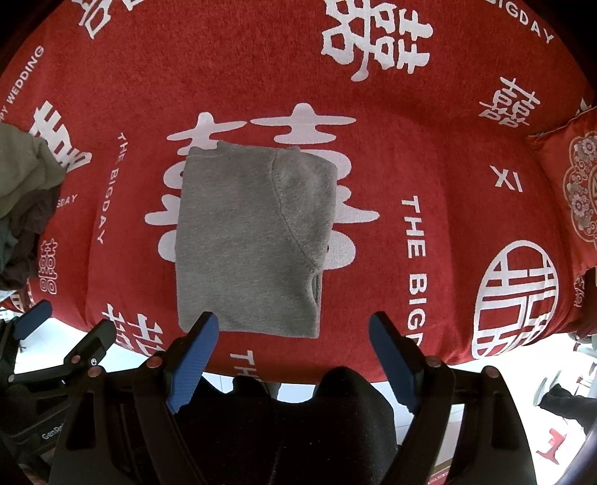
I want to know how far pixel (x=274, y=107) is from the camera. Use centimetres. 37.8 centimetres.
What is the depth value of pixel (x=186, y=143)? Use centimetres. 39.5 centimetres.
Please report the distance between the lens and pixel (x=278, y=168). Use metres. 0.305 metres.
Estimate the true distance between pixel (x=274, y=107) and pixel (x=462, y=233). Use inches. 16.7 inches.
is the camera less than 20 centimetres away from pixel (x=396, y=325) Nope.
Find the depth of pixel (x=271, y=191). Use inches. 11.8 inches.
